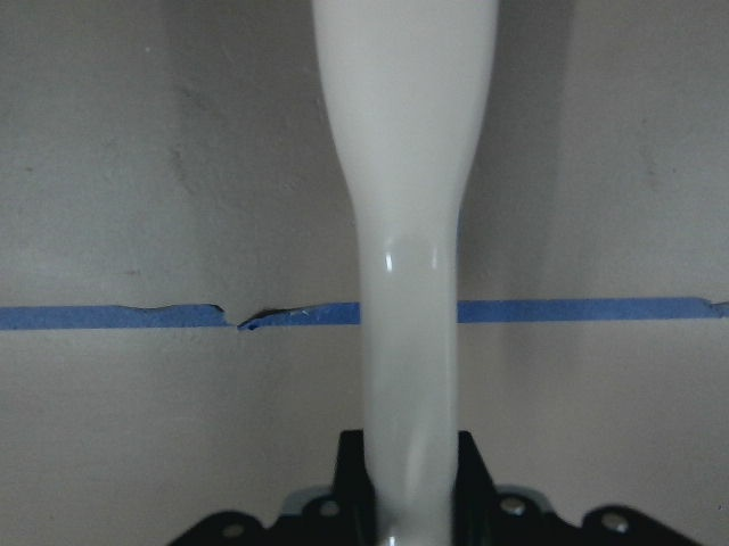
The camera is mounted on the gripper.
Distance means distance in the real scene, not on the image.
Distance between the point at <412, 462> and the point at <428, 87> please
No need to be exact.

Around 9 cm, point to point.

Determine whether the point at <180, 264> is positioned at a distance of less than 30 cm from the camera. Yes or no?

yes

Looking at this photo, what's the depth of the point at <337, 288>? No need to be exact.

20 cm.

